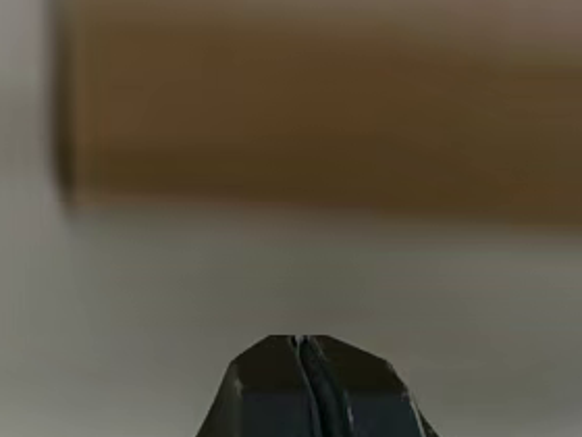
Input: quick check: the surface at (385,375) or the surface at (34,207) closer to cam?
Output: the surface at (385,375)
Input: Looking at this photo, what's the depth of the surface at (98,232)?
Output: 16 cm
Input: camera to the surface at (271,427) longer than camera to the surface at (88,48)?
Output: no
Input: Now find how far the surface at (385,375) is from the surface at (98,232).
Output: 9 cm
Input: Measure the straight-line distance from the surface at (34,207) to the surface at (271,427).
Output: 10 cm
